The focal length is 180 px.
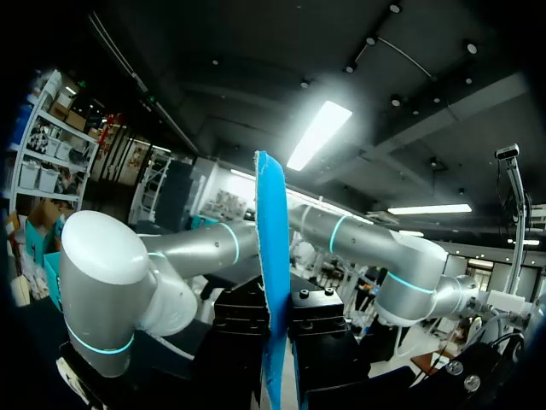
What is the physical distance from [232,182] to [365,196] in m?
3.41

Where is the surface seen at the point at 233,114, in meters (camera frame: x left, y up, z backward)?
(0.827, 1.790, -2.982)

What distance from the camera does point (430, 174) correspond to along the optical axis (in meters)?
2.25

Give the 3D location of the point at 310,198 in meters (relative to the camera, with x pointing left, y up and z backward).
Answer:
(-0.780, 0.259, -4.256)

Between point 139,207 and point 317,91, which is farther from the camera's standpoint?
point 139,207

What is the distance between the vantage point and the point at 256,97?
2377 mm

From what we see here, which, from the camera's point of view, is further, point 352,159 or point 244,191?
point 244,191

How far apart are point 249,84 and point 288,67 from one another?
0.75 m

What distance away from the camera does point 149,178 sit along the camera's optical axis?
10.164ft

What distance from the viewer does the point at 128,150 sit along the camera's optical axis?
2559 millimetres

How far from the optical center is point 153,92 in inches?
78.12

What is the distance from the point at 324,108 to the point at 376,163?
174.5 cm

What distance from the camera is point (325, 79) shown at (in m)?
1.64

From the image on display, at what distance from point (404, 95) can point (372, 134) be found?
886 mm

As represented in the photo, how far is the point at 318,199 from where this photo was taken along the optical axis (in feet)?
13.97

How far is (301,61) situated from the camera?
150.4 cm

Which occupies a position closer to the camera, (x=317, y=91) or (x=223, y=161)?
(x=317, y=91)
